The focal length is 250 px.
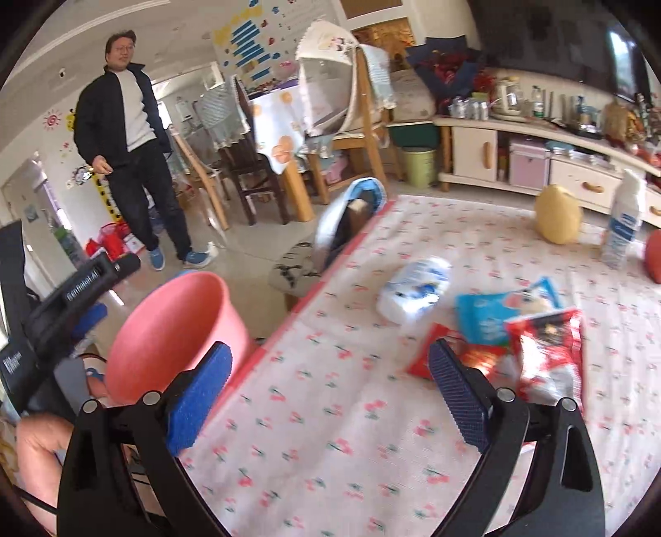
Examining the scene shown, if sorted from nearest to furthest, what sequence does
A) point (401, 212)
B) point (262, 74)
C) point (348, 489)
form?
point (348, 489)
point (401, 212)
point (262, 74)

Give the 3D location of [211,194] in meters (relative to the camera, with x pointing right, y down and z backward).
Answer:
(-0.862, -0.567, -1.614)

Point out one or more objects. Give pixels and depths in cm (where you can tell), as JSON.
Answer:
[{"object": "red snack bag", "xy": [549, 351]}, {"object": "cherry-print tablecloth", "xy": [330, 433], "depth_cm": 17.6}, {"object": "person", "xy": [132, 165], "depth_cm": 98.3}]

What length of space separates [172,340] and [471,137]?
1.435 metres

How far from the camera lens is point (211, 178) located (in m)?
1.554

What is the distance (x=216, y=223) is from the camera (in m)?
1.948

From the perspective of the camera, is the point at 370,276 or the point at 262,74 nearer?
the point at 370,276

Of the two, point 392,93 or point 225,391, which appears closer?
point 225,391

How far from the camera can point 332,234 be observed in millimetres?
447

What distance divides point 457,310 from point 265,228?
4.992ft

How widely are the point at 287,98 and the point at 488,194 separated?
119.8cm

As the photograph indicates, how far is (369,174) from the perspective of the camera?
1.769 meters

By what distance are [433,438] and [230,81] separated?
4.603ft

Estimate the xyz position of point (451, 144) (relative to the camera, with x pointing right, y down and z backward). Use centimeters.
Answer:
(64.8, -70.1, -114.9)

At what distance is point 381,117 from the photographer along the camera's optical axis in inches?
52.35

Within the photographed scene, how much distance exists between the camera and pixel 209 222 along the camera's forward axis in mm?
1982

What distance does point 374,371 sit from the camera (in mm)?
210

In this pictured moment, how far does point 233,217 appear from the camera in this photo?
6.350ft
